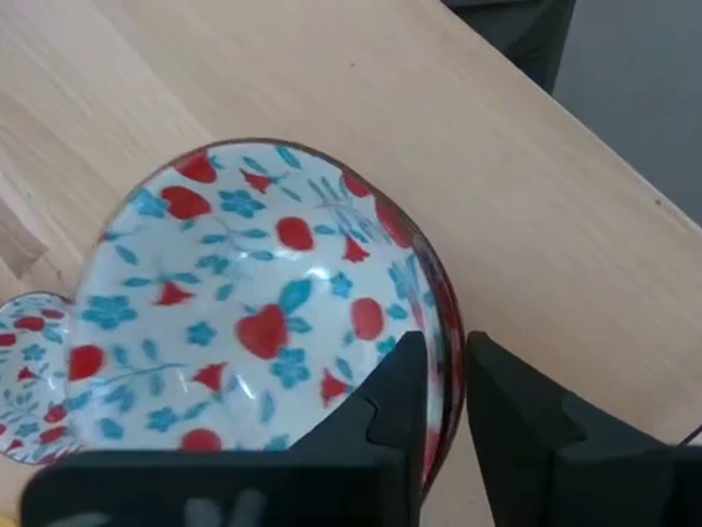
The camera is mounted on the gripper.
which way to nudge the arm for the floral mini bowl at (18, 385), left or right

Left

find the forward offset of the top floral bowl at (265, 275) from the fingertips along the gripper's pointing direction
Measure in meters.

0.063 m

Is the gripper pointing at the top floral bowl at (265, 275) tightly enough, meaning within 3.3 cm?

No

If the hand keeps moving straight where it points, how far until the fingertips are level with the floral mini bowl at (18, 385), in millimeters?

209 mm

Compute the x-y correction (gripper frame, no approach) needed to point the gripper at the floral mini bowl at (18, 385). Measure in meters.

Left: 0.303 m and down: 0.157 m

